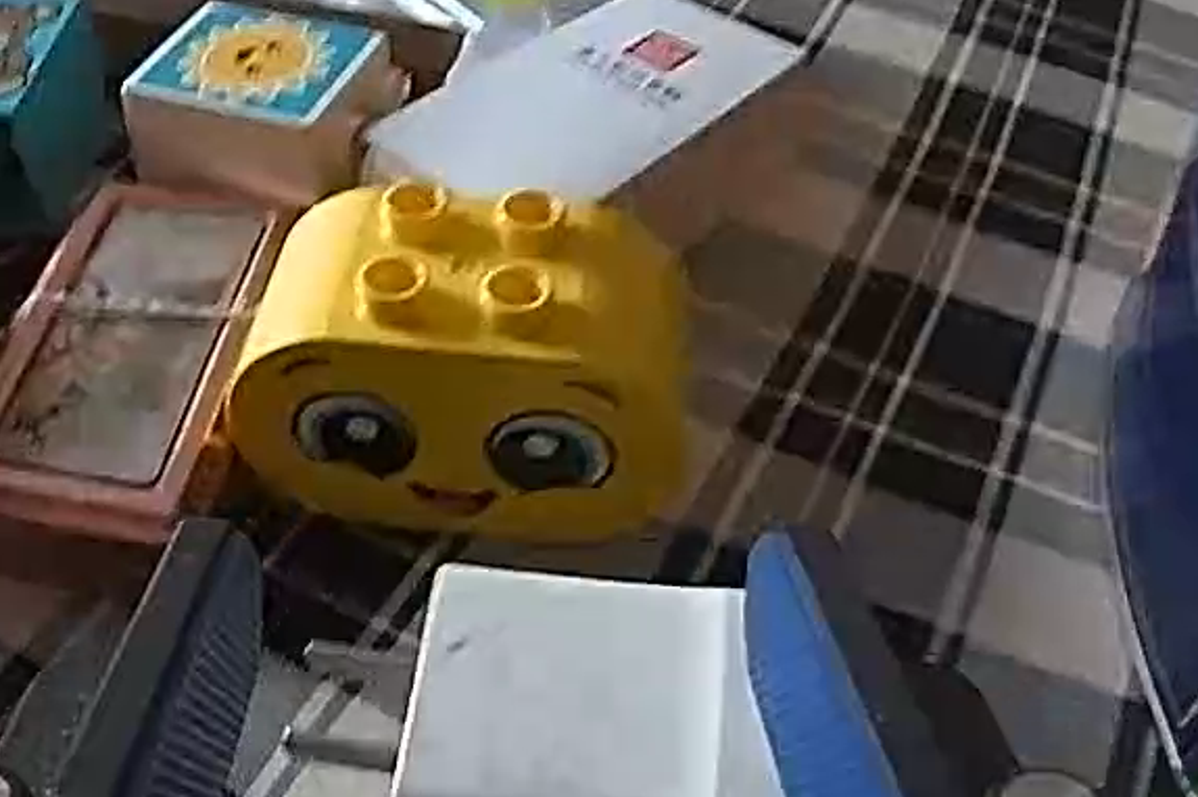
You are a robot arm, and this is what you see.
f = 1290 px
If you measured from the camera, would the yellow toy brick at (451, 364) or the white charger be closer?

The white charger.

Edge to edge, how wide is the yellow toy brick at (451, 364)? I need it in centimetres. A rough figure will do.

6 cm.

What's the 3D distance the white charger at (579, 731) to the yellow toy brick at (451, 364)? I need it in centimetres. A rough figure will do.

5 cm.

